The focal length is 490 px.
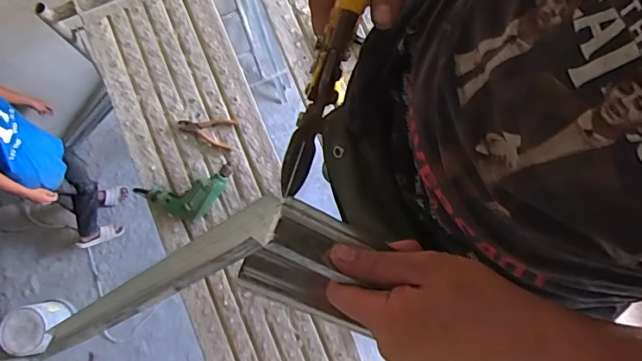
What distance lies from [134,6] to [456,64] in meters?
1.57

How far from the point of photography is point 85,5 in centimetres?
165.5

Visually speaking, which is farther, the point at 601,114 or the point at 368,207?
the point at 368,207

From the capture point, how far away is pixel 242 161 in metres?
1.50

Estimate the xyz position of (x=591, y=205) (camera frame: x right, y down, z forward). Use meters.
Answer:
(0.154, 0.015, 0.280)

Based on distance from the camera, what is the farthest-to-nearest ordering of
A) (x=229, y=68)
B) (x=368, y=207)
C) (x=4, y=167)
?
(x=4, y=167) → (x=229, y=68) → (x=368, y=207)

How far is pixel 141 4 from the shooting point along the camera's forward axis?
1.64 m

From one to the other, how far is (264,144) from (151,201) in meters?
0.39

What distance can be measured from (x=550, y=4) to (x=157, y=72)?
1.47 m

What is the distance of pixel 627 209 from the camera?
26.3 cm

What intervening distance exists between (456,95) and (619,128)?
11.0 centimetres

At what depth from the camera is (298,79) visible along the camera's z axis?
1498mm

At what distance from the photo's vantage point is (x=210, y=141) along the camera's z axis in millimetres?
1530

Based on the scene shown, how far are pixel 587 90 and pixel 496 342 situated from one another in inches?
5.90

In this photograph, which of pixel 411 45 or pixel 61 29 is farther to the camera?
pixel 61 29

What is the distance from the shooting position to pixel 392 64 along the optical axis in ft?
1.63

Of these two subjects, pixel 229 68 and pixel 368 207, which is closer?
pixel 368 207

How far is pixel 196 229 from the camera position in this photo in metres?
1.45

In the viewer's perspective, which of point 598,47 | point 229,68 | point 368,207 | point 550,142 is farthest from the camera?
point 229,68

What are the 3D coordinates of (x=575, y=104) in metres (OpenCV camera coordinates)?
(0.139, -0.041, 0.267)

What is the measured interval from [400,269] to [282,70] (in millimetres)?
2665

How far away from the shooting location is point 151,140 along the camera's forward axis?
5.032 ft

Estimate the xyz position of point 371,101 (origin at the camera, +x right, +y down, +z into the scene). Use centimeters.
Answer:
(5.3, -8.3, 51.3)
